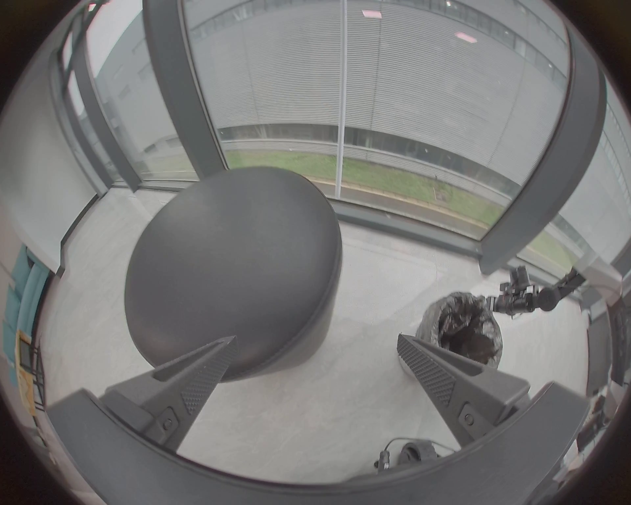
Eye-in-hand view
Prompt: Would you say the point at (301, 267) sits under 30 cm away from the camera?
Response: Yes

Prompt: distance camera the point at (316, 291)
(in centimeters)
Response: 14.8 cm

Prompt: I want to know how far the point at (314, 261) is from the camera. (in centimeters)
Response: 15.9 cm

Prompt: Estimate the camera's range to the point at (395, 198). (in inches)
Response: 27.1 in

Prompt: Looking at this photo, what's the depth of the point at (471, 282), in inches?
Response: 23.3 in

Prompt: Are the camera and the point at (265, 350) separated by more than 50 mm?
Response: Yes

